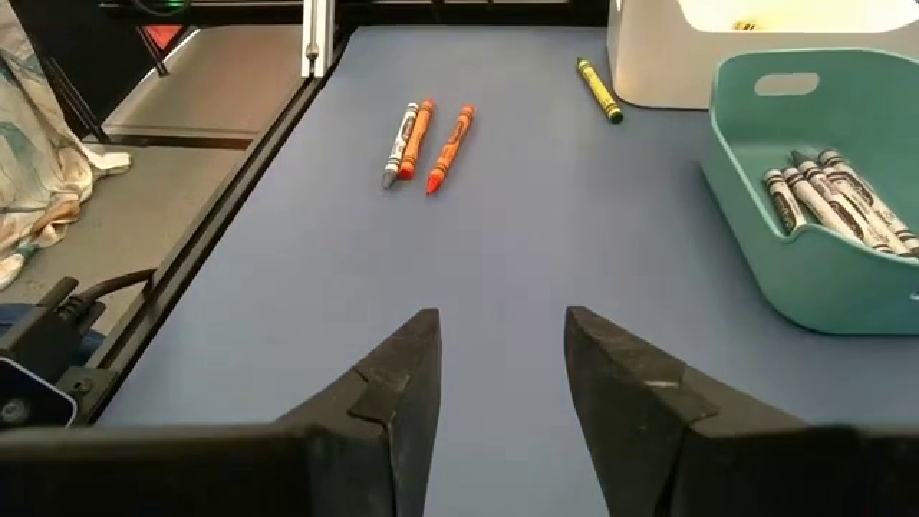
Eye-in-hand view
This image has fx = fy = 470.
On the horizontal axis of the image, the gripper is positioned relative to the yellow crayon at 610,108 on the left.
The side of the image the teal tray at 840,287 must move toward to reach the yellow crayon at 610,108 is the left.
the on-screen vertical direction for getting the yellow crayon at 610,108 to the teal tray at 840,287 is down
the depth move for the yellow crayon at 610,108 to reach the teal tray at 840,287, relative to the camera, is closer
